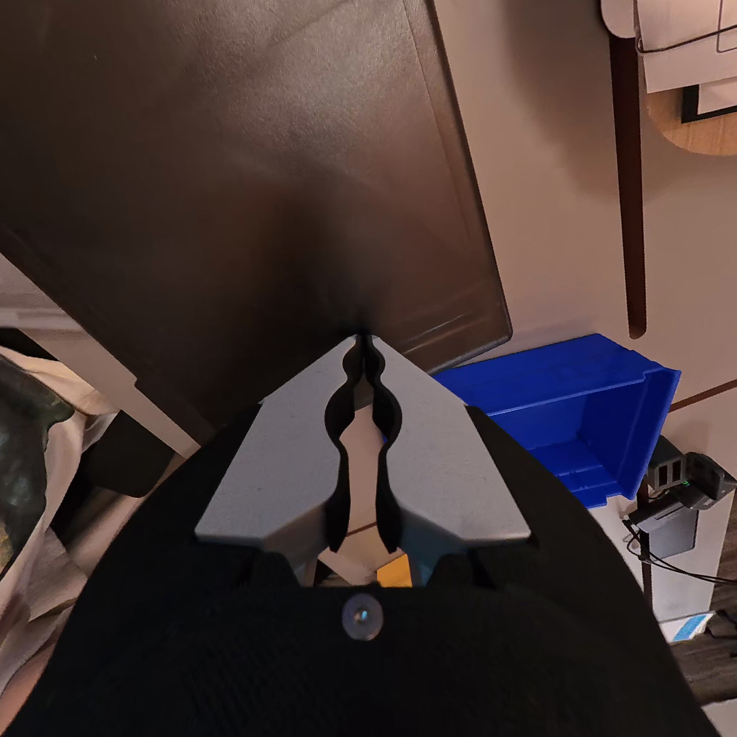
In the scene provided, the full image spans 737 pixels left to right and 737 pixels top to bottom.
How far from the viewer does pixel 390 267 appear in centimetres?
14.0

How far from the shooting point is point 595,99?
11.80 inches

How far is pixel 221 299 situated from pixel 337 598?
4.64 inches

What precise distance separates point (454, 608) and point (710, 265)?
1.736 ft

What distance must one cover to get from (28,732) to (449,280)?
15.1 cm

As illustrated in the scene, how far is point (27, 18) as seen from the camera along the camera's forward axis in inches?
3.50

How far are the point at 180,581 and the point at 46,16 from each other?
0.139m

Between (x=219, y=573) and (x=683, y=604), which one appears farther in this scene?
(x=683, y=604)

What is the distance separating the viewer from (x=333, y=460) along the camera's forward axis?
0.078m

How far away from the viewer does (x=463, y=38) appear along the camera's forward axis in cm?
26.8

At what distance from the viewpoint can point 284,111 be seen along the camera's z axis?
10.8cm

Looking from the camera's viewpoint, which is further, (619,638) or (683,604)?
(683,604)

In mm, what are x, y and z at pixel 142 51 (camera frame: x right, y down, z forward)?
(-62, -86, 95)

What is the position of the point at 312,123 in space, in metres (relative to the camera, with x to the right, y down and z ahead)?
(-0.018, -0.076, 0.110)

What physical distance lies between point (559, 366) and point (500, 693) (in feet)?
1.315

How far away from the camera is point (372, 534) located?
637 millimetres

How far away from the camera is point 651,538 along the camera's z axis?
76.3 cm

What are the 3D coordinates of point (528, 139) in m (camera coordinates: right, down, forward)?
(0.138, -0.199, 0.311)

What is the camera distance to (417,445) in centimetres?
8.3

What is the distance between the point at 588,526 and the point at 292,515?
0.055m
